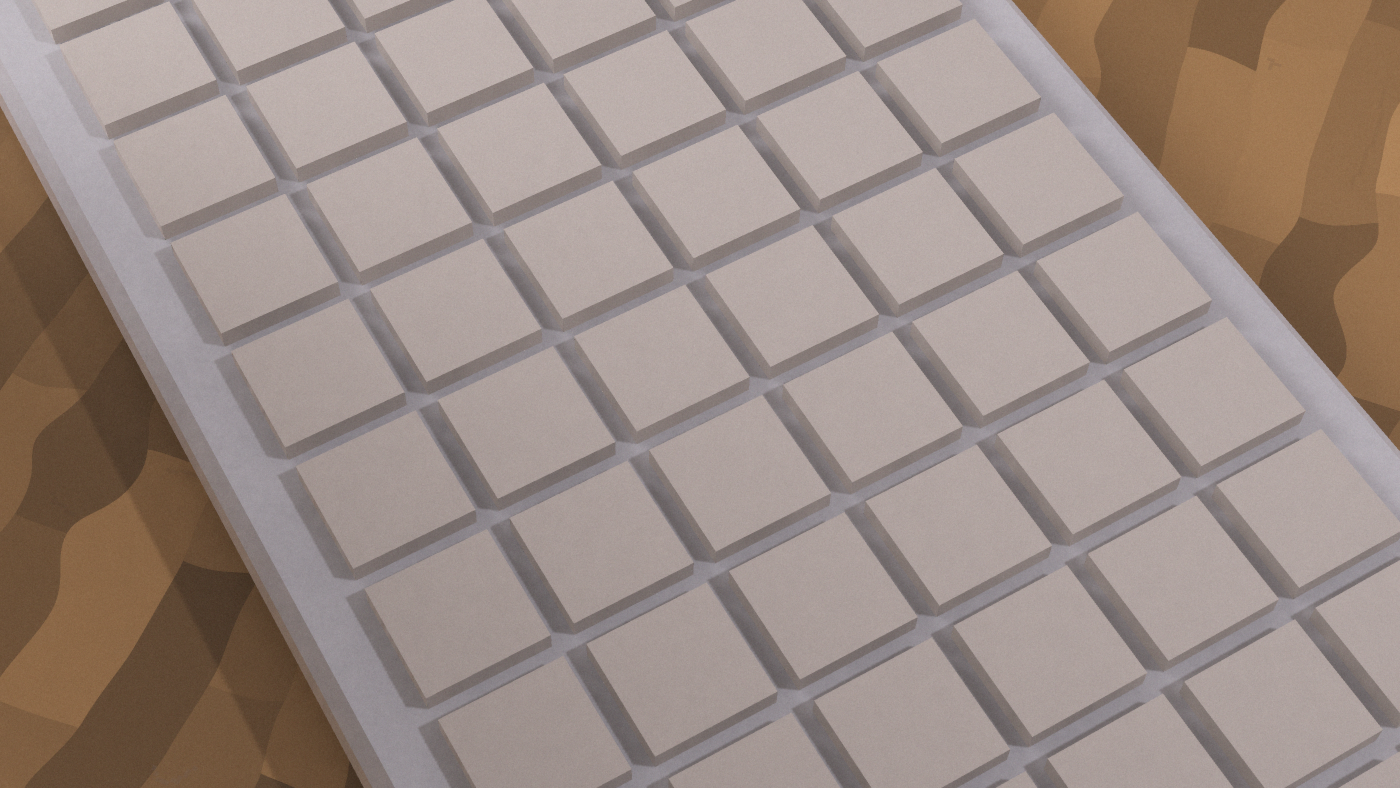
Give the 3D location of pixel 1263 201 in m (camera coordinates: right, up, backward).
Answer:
(0.079, 0.027, -0.316)

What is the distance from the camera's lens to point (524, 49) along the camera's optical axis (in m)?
0.310

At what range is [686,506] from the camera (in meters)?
0.269

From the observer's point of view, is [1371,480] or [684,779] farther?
[1371,480]

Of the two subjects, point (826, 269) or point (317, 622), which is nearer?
point (317, 622)

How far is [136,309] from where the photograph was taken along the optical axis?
28.6 cm

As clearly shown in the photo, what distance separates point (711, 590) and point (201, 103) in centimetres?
10.1

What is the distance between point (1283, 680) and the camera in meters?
0.258

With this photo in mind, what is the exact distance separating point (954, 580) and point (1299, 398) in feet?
0.174

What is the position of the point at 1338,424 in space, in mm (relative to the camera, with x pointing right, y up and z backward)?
(79, -4, -280)

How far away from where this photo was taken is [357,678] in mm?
260

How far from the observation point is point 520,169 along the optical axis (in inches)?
11.63

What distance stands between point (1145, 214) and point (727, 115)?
2.25 inches

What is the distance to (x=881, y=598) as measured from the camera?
26.3 centimetres

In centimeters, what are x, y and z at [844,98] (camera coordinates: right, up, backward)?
(1.9, 4.0, -30.3)

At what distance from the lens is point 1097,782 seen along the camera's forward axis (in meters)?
0.251

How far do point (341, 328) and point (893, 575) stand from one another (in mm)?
75

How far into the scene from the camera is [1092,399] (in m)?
0.278

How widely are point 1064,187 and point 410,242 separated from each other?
0.085m

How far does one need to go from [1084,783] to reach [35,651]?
127 mm
